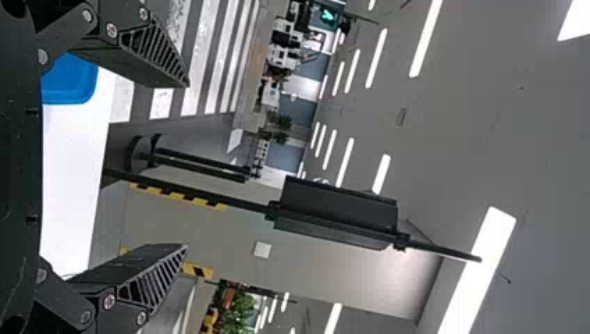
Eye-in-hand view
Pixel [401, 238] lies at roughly 1.71 metres from the camera.
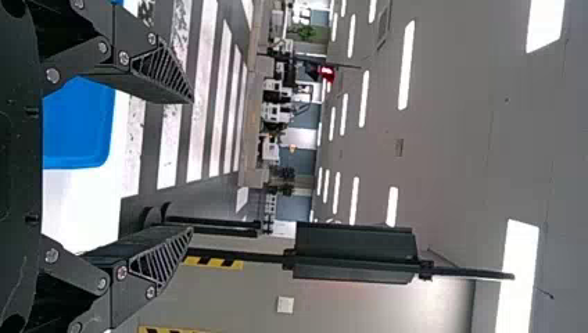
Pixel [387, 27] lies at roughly 5.40 metres from the camera.
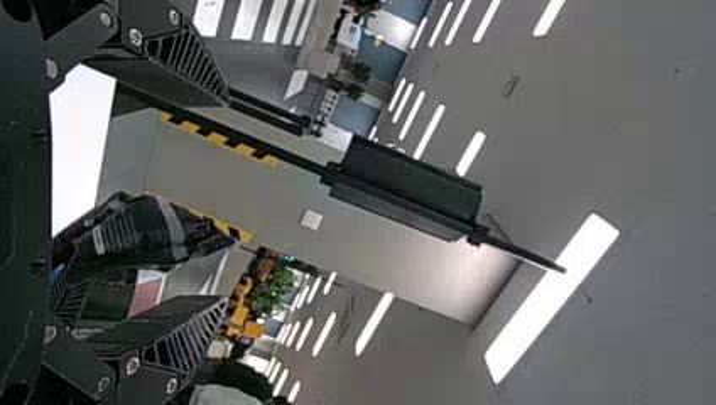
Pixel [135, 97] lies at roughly 1.55 metres from the camera.
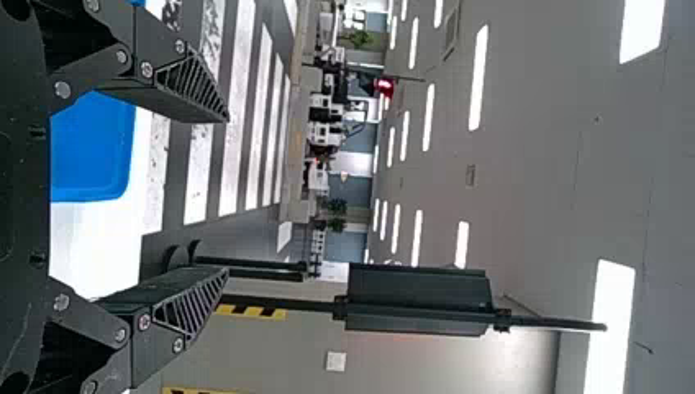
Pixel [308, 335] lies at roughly 2.35 metres from the camera.
